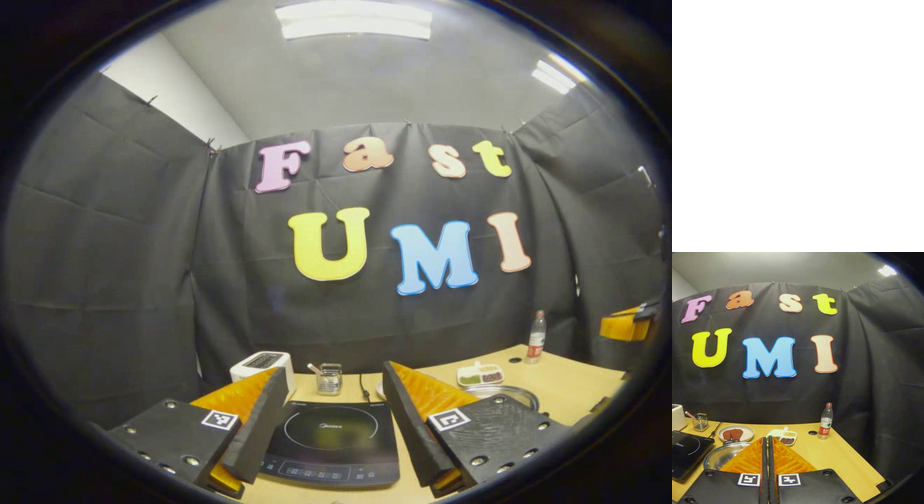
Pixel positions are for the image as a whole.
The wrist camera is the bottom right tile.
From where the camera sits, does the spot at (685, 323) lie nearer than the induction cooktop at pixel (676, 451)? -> no
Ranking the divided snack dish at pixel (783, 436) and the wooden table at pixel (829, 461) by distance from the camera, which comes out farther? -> the divided snack dish
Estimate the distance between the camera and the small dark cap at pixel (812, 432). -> 70.5 cm
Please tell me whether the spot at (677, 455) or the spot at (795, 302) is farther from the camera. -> the spot at (795, 302)
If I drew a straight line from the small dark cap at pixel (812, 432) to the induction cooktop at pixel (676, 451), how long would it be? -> 72.8 cm
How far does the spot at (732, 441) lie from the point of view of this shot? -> 46.4 cm
